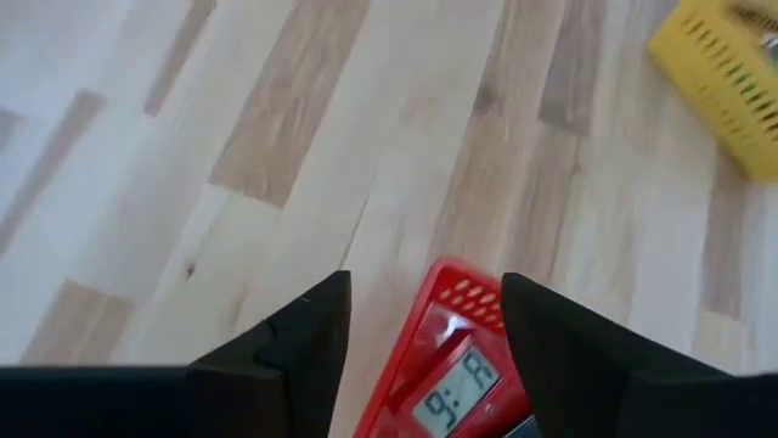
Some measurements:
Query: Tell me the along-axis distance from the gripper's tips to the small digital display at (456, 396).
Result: 6.4 cm
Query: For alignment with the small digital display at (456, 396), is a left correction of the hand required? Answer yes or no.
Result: no
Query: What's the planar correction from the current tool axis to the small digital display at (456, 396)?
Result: 2.3 cm to the right / 10.0 cm down
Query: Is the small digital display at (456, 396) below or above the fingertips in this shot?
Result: below
